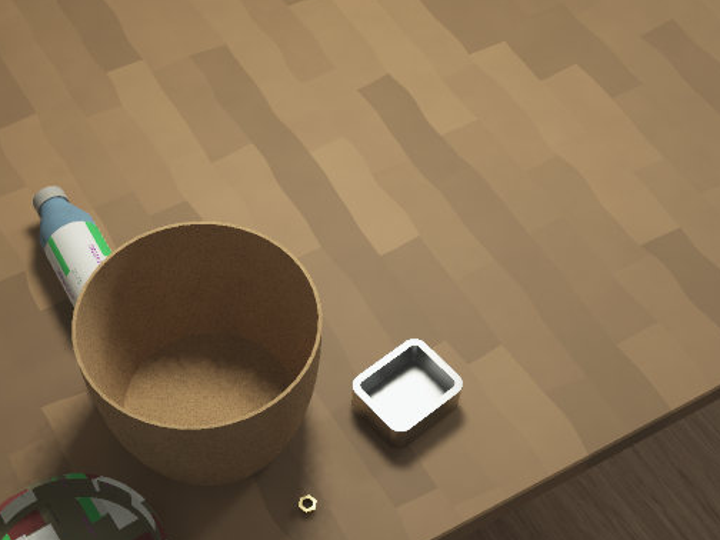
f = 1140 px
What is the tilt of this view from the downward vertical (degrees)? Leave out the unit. 37
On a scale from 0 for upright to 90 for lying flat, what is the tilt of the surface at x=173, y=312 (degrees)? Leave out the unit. 14
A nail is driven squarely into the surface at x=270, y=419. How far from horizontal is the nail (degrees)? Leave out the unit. 1
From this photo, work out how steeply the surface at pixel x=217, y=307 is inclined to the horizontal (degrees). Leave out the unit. 76
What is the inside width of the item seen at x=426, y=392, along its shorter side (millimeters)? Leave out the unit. 50
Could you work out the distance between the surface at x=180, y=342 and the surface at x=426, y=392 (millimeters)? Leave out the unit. 212
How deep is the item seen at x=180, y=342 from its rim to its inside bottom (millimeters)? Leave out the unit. 125
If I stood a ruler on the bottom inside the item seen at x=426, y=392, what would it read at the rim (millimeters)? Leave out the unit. 24
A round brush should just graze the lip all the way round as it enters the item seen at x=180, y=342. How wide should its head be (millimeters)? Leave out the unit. 177
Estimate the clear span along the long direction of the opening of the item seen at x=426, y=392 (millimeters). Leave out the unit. 63
